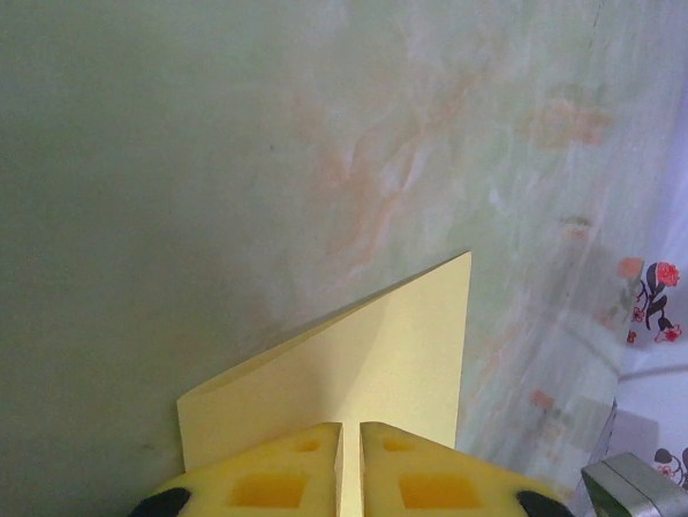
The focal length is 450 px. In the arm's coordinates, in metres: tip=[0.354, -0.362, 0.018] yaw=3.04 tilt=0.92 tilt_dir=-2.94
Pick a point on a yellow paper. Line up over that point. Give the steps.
Yellow paper: pixel (384, 361)
Going straight down, the gripper lands at: (333, 408)
Error right in the picture ≈ 0.019 m
Error up in the picture ≈ 0.004 m
Picture right, in the arm's axes = (cos(yaw), sin(yaw)) = (cos(3.04), sin(3.04)) = (-0.995, 0.101)
Picture up, in the arm's axes = (-sin(yaw), cos(yaw)) = (-0.101, -0.995)
Move = error right · picture right + error up · picture up = 0.019 · (-0.995, 0.101) + 0.004 · (-0.101, -0.995) = (-0.019, -0.002) m
New position = tip + move = (0.354, -0.362) + (-0.019, -0.002) = (0.335, -0.364) m
Length of the move = √((-0.019)² + (-0.002)²) = 0.019 m
Lined up before the move (within 0.02 m)? 0.019 < 0.02, so yes
